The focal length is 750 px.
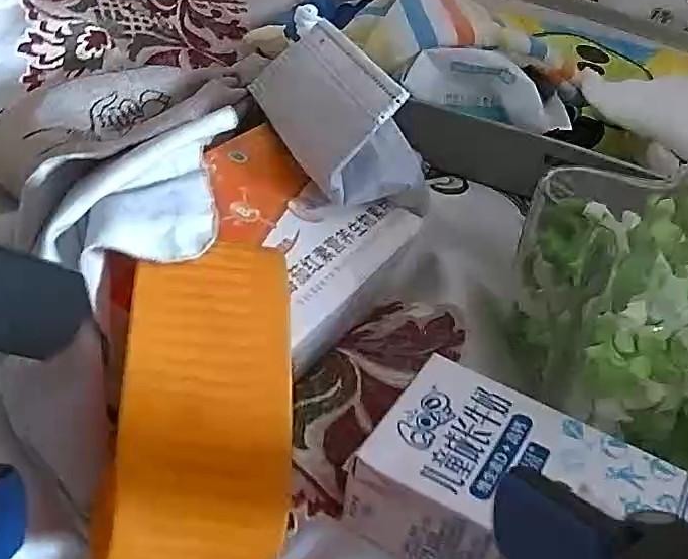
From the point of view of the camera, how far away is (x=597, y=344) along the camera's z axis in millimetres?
226

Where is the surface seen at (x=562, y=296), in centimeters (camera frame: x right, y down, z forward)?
(8.0, 0.6, 26.5)

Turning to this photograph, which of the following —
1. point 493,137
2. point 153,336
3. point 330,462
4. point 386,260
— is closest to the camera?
point 153,336

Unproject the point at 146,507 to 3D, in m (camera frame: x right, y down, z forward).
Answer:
(-0.045, 0.052, 0.162)

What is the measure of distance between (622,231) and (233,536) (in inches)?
7.03

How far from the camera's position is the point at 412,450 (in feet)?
0.69

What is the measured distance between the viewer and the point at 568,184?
10.66 inches

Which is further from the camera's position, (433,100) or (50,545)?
(433,100)

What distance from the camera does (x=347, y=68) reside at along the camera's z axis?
272mm

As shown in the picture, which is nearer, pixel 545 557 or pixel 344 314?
pixel 545 557

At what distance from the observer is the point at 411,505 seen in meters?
0.20

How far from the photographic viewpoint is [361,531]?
21.9 centimetres

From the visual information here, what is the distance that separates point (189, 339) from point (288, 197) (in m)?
0.10

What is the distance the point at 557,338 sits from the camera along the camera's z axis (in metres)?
0.26

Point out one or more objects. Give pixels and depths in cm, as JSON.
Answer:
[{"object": "tray", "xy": [484, 147], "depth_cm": 34.5}, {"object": "orange box", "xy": [252, 188], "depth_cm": 26.4}, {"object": "grey pouch", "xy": [333, 97], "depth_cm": 26.9}, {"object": "milk carton", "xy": [464, 480], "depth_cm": 20.3}, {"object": "orange ribbed strip", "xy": [197, 389], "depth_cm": 17.3}]

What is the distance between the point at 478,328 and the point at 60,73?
0.25 m

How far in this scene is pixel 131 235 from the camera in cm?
18.4

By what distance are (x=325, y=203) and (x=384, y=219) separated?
2.4 cm
